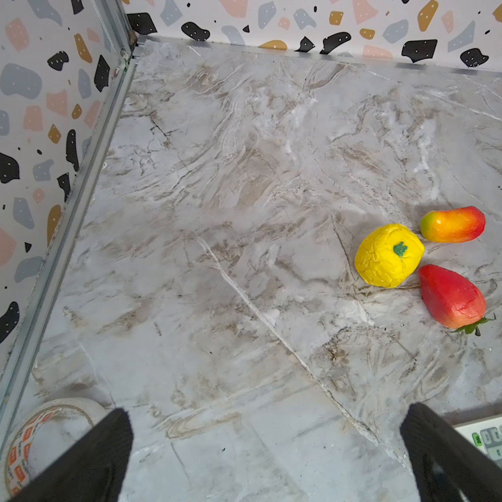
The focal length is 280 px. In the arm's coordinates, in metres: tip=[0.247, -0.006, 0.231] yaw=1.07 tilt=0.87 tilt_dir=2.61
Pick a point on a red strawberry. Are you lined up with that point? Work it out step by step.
Red strawberry: pixel (454, 300)
Going straight down, the gripper lands at: (256, 404)
Gap right in the image ≈ 0.207 m
Gap up in the image ≈ 0.092 m
Image right, in the arm's axes = (cos(yaw), sin(yaw)) = (cos(1.07), sin(1.07)) = (0.480, 0.877)
Image up, in the arm's axes = (-sin(yaw), cos(yaw)) = (-0.877, 0.480)
Move = gap right * image right + gap up * image up = 0.207 * (0.480, 0.877) + 0.092 * (-0.877, 0.480) = (0.019, 0.226) m
Goal = tip + move = (0.247, -0.006) + (0.019, 0.226) = (0.266, 0.220) m
Distance to move = sqrt(0.019^2 + 0.226^2) = 0.227 m
Lined up (within 0.02 m)? 0.227 >= 0.02, so no
